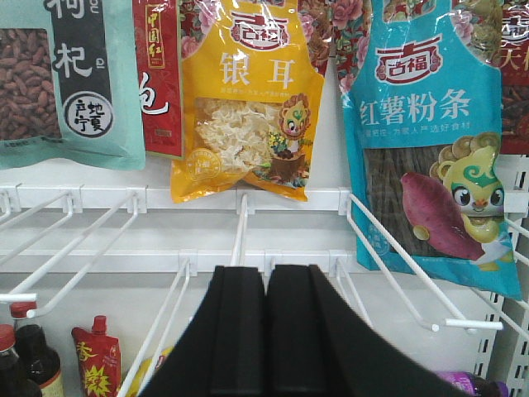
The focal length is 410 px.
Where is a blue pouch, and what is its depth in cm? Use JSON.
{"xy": [419, 76], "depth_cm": 45.0}
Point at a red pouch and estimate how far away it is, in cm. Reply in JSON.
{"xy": [96, 347], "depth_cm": 60.5}
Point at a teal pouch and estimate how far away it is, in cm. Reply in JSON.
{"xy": [70, 98], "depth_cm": 26.6}
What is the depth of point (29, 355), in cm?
54.7
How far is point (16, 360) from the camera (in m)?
0.499
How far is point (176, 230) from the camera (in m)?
0.593
